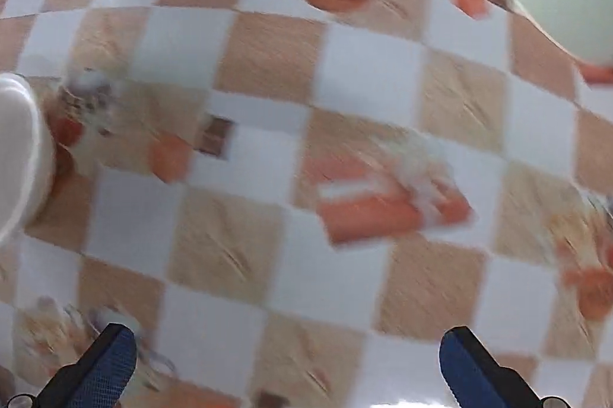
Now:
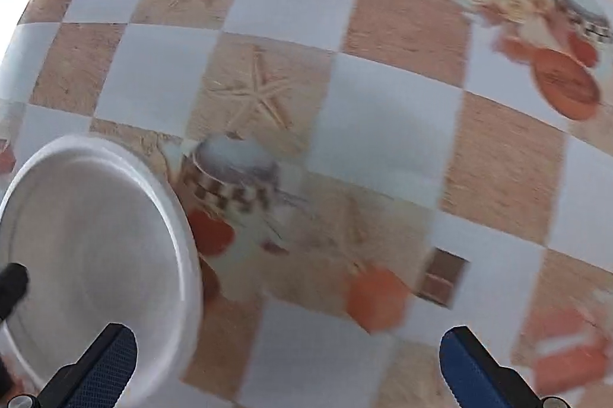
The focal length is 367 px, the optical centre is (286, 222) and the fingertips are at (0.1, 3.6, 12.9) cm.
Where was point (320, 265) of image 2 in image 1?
[133, 140]
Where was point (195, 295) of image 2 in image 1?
[47, 159]
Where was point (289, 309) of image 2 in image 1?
[115, 174]
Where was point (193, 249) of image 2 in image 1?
[47, 131]
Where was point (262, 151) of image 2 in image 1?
[103, 75]
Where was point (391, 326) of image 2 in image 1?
[182, 176]
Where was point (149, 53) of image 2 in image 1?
[46, 30]
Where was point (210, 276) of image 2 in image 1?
[68, 158]
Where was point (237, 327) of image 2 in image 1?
[85, 193]
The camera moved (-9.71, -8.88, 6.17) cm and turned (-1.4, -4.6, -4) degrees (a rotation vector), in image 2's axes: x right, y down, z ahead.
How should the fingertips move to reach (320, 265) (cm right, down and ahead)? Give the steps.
Match in image 1: (133, 140)
Lens distortion: too large to triangulate
Depth by eye ≈ 17.4 cm
Right of the camera = (x − centre x) × depth ÷ focal length = (320 − 286) × 17.4 ÷ 367 = 1.6 cm
Down from the camera = (y − centre y) × depth ÷ focal length = (265 − 222) × 17.4 ÷ 367 = 2.0 cm
Offset = (right, down, depth) − fingertips = (1.6, 2.0, 17.4) − (0.1, 3.6, 12.9) = (1.5, -1.6, 4.5) cm
Would closing now pinch that exact spot? no
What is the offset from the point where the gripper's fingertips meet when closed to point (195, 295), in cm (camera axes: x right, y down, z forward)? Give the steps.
Match in image 1: (47, 159)
Lens distortion: too large to triangulate
Depth by eye ≈ 13.6 cm
Right of the camera ≈ -3.5 cm
Down from the camera ≈ 2.8 cm
Offset = (right, down, depth) − fingertips = (-3.5, 2.8, 13.6) − (0.1, 3.6, 12.9) = (-3.6, -0.8, 0.7) cm
Would closing now pinch that exact spot? maybe
